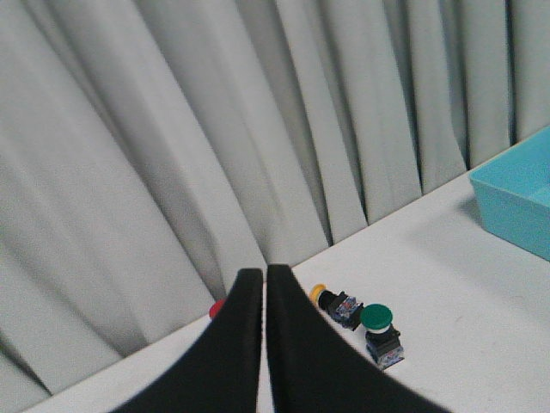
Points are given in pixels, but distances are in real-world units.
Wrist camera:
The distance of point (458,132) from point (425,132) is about 112 millimeters.
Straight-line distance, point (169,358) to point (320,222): 330 millimeters.
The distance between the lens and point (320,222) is 750 millimeters.
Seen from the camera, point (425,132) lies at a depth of 745 millimeters.
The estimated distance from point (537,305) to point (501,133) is 407 millimeters.
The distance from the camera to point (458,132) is 815 millimeters.
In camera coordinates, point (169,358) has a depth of 651 millimeters.
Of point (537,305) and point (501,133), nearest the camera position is point (537,305).
